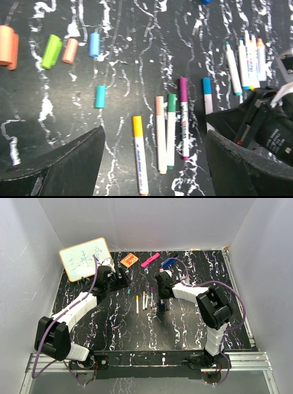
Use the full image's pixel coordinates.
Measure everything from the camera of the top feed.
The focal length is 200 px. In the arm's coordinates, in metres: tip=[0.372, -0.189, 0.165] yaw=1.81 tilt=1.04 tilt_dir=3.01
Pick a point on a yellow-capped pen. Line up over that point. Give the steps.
Yellow-capped pen: at (140, 156)
Going straight down, the gripper lands at: (98, 127)
Offset right in the picture ≈ 0.061 m
Offset up in the picture ≈ -0.043 m
Picture right, in the arm's axes = (cos(yaw), sin(yaw)) = (cos(1.81), sin(1.81)) = (-0.237, 0.972)
Picture up, in the arm's axes = (-sin(yaw), cos(yaw)) = (-0.972, -0.237)
Move = offset right × picture right + offset up × picture up = 0.061 × (-0.237, 0.972) + (-0.043) × (-0.972, -0.237) = (0.027, 0.069) m
New position = tip + move = (0.372, -0.189) + (0.027, 0.069) = (0.399, -0.120) m
Length of the move = √(0.027² + 0.069²) = 0.074 m
Lined up already (within 0.02 m)? 0.074 ≥ 0.02, so no
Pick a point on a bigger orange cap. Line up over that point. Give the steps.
Bigger orange cap: at (4, 45)
Going straight down, the gripper lands at: (98, 127)
Offset right in the picture ≈ -0.107 m
Offset up in the picture ≈ 0.088 m
Picture right, in the arm's axes = (cos(yaw), sin(yaw)) = (cos(1.81), sin(1.81)) = (-0.237, 0.972)
Picture up, in the arm's axes = (-sin(yaw), cos(yaw)) = (-0.972, -0.237)
Move = offset right × picture right + offset up × picture up = -0.107 × (-0.237, 0.972) + 0.088 × (-0.972, -0.237) = (-0.060, -0.125) m
New position = tip + move = (0.372, -0.189) + (-0.060, -0.125) = (0.312, -0.314) m
Length of the move = √((-0.060)² + (-0.125)²) = 0.139 m
Lined up already (within 0.02 m)? 0.139 ≥ 0.02, so no
